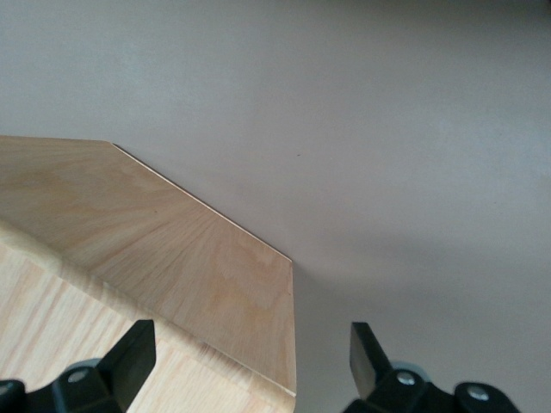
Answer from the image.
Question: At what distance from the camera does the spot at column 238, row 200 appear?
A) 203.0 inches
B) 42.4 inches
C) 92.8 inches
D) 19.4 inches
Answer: D

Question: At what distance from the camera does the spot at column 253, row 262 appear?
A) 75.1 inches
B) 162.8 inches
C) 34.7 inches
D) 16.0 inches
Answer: D

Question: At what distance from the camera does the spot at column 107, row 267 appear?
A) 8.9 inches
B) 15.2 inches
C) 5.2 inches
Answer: A

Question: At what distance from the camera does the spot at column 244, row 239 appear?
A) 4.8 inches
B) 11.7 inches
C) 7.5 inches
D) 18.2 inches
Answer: D

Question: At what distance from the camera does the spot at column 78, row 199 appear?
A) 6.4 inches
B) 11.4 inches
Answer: B

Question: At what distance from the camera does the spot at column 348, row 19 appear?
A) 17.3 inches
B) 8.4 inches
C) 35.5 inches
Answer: A

